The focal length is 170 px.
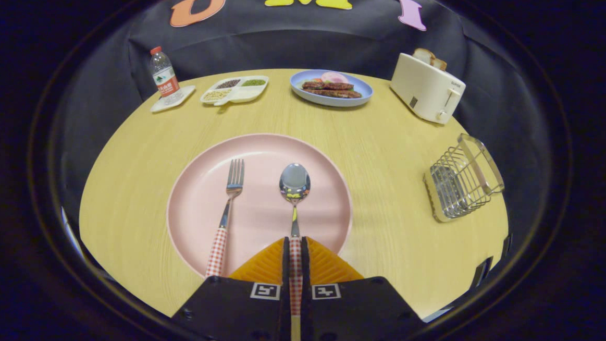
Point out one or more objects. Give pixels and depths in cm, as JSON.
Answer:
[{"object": "small white tray", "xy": [185, 94], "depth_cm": 34.3}]

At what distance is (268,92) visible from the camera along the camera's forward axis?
35.9 centimetres

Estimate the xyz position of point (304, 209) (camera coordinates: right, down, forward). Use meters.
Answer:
(0.001, 0.048, 0.178)

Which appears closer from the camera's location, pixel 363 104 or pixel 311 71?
pixel 363 104

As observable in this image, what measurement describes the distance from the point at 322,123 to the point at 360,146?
8.3 cm

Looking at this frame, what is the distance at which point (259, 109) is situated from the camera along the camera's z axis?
30.8 centimetres

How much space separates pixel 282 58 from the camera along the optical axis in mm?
534

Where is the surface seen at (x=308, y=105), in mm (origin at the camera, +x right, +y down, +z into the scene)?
(11, -154, 325)

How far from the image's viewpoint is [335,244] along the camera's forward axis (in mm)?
145

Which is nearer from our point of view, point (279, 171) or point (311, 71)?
point (279, 171)

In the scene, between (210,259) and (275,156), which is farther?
(275,156)

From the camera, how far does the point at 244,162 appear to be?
212mm

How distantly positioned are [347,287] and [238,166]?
19.5cm

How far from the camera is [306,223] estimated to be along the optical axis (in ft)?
0.55

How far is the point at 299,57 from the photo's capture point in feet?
1.76

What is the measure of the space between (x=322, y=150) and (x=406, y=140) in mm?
177

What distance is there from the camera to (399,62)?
338 mm

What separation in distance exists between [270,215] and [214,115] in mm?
264
